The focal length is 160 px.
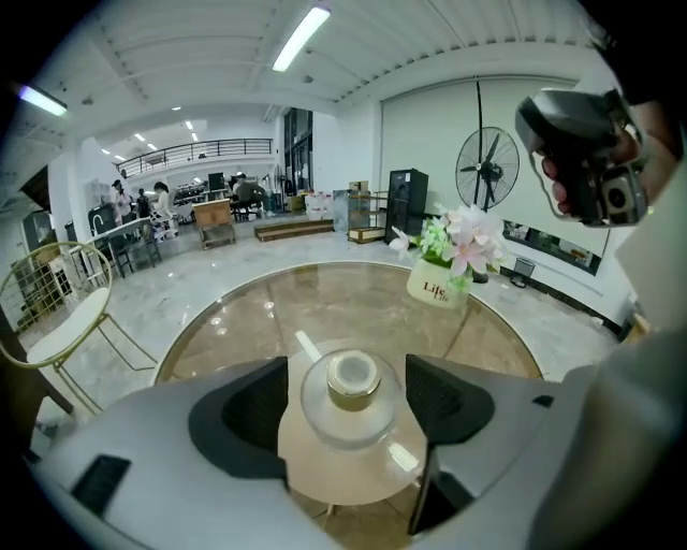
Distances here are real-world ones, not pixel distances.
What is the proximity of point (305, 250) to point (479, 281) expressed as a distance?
83.68 inches

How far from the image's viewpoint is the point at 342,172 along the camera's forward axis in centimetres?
341.7

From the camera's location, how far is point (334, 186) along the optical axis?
3.824 m

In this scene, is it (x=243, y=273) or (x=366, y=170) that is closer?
(x=243, y=273)

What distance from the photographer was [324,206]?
359.5 cm

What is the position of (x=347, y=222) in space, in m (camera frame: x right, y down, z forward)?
(0.038, -1.010, 3.012)

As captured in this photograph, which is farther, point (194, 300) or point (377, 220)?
point (377, 220)

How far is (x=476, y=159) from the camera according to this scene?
116.2 centimetres

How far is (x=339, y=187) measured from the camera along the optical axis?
3.676 m

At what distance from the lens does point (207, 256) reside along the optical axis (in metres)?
2.034

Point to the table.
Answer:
[268,313]

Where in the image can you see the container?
[351,414]

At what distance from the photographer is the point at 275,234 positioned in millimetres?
2748

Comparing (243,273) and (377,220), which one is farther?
(377,220)

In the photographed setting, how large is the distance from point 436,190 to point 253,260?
2810 mm

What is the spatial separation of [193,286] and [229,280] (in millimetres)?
393

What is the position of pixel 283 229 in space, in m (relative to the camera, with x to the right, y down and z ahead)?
(-1.192, -0.903, 2.982)

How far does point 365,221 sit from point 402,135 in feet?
5.679

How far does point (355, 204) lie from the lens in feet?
8.616
